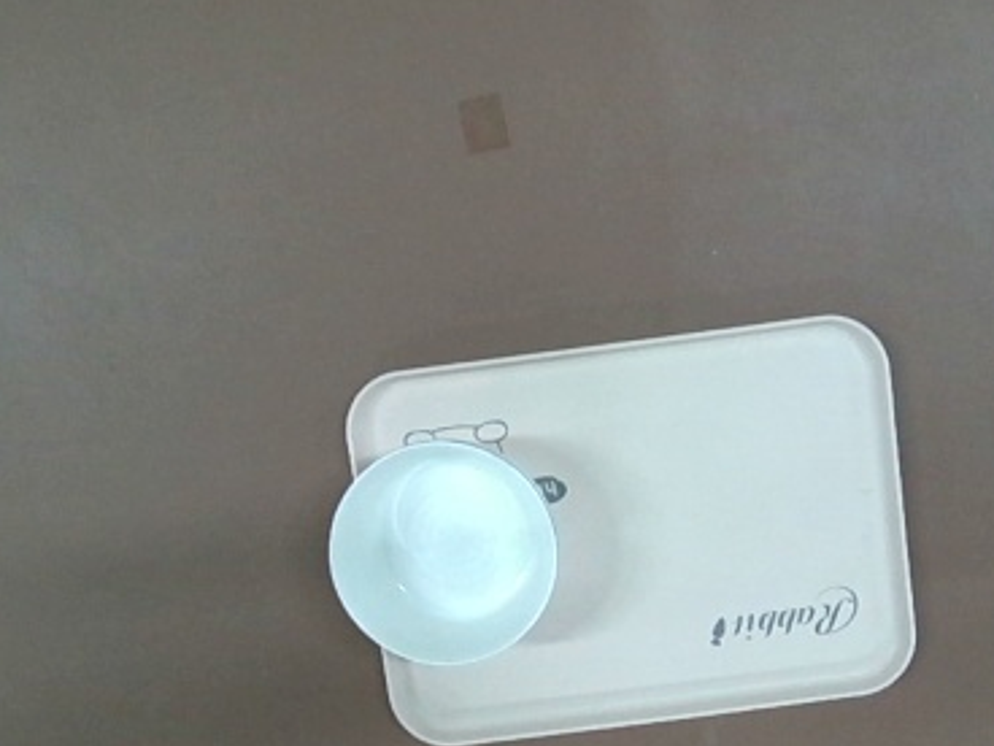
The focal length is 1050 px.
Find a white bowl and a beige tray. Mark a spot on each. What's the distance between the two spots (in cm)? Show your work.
White bowl: pixel (444, 558), depth ≈ 58.5 cm
Beige tray: pixel (765, 509), depth ≈ 59.7 cm
Difference across the image ≈ 18.3 cm
Depth difference = 59.7 - 58.5 = 1.2 cm
Distance = √(difference across the image² + depth difference²) = √(18.3² + 1.2²) = 18.3 cm
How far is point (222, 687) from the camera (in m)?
0.611
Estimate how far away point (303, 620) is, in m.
0.607
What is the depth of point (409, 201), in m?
0.578
